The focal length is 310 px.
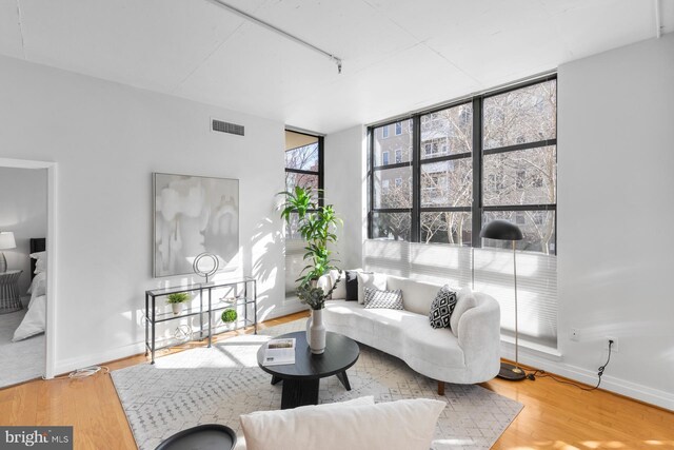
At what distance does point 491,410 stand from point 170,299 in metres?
3.33

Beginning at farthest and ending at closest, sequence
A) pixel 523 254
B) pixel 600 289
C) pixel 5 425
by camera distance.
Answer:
1. pixel 523 254
2. pixel 600 289
3. pixel 5 425

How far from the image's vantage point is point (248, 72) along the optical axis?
10.2 feet

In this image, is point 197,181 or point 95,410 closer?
point 95,410

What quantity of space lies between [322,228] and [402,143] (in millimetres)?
1715

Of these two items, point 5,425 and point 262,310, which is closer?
point 5,425

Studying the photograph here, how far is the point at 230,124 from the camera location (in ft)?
13.6

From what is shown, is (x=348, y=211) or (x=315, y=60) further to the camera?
(x=348, y=211)

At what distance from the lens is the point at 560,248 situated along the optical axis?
298cm

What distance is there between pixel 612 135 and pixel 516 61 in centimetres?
106

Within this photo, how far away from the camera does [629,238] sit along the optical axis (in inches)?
103

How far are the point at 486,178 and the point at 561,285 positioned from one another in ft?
4.49

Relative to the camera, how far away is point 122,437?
2.13 m

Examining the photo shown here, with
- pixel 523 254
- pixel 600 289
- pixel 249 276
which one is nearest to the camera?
pixel 600 289

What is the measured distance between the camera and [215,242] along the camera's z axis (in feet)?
13.0

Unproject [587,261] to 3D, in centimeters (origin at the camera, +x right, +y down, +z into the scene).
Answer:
(228, 34, 283)

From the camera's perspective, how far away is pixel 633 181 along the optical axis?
2605 mm

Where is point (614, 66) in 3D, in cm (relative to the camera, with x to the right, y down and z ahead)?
(241, -137, 269)

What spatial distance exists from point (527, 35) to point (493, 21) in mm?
405

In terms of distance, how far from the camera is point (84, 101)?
10.2 feet

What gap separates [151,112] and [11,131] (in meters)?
1.18

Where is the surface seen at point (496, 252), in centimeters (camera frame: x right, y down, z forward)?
(179, 31, 347)

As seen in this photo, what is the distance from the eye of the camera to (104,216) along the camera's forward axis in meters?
3.23
